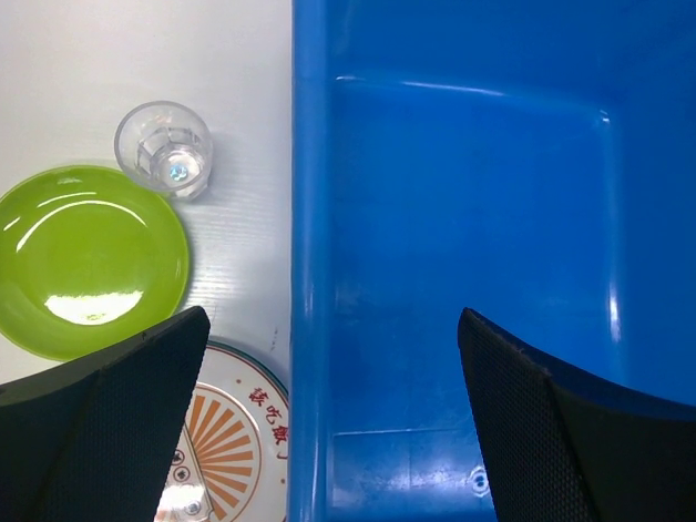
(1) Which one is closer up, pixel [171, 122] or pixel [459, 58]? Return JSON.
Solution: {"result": "pixel [171, 122]"}
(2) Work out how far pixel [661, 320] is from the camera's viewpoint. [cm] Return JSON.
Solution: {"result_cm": 40}
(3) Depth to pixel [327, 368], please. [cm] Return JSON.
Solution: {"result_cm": 24}
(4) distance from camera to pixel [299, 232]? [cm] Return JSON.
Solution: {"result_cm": 24}
